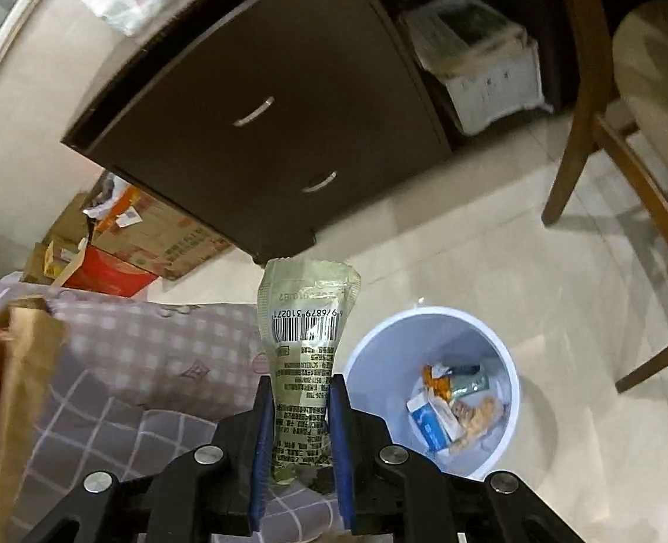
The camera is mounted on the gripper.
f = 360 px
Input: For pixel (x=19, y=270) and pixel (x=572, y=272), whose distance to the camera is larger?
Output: My answer is pixel (x=19, y=270).
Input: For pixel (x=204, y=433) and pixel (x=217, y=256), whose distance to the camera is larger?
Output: My answer is pixel (x=217, y=256).
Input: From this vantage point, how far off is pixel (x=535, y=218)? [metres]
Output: Close to 0.694 meters.
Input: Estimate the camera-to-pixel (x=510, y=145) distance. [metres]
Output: 0.782 meters from the camera.
